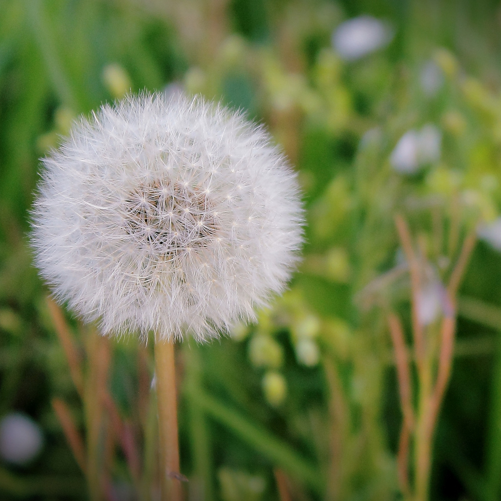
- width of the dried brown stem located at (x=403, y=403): 0.1 inches
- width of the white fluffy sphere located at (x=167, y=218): 1.8 inches
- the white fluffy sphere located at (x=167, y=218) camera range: 4.4 inches
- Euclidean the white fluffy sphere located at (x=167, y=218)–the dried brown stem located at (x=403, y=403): 2.5 inches
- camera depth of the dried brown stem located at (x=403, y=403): 5.6 inches
